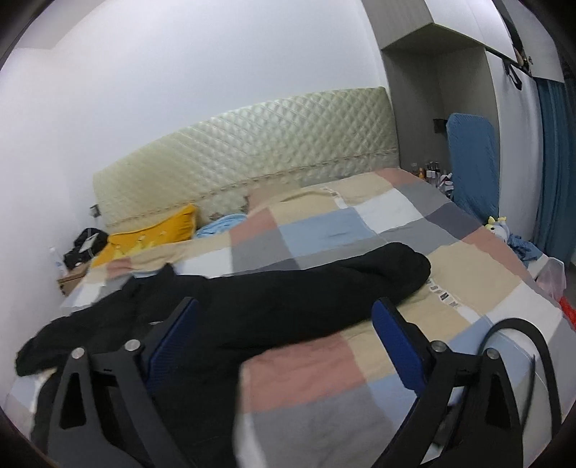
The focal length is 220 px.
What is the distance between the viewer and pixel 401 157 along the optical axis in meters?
1.005

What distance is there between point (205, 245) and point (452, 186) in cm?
125.0

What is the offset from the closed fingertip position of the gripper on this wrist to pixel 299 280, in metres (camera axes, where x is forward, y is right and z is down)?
(0.273, 0.024, 0.044)

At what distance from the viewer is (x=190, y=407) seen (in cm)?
23.2

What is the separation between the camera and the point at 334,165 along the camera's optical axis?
98.1 centimetres

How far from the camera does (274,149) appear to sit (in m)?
0.948

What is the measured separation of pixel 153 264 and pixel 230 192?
49.2 centimetres

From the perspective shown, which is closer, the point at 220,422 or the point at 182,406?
the point at 220,422

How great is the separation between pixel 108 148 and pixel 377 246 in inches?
58.26

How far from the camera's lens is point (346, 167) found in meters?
0.987

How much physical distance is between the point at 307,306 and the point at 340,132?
0.850 meters

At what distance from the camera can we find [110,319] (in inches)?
17.24

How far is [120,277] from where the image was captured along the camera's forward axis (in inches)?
27.88

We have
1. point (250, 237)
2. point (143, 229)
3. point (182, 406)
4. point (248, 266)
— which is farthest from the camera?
point (143, 229)

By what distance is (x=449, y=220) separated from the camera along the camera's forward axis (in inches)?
21.49

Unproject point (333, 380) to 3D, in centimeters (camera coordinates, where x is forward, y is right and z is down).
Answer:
(27.8, 7.2, 21.6)

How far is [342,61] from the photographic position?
2.794ft

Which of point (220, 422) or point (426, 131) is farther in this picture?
point (426, 131)

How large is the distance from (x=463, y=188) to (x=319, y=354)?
77.9 centimetres

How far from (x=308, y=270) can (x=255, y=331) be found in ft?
0.495

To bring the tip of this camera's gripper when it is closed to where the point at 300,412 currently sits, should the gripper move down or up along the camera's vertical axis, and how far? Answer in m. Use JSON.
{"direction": "down", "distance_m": 0.211}

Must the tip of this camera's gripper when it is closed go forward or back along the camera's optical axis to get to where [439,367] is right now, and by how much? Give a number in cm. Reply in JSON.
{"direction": "back", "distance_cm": 7.7}

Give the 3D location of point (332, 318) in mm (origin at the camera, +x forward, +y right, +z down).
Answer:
(351, 78, 137)

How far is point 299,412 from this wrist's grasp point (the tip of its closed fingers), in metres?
0.239

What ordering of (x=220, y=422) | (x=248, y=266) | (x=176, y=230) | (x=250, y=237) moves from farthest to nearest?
(x=176, y=230) → (x=250, y=237) → (x=248, y=266) → (x=220, y=422)

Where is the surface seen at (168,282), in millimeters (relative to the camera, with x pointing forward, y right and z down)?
(528, -315, 120)

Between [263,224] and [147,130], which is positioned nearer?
[263,224]
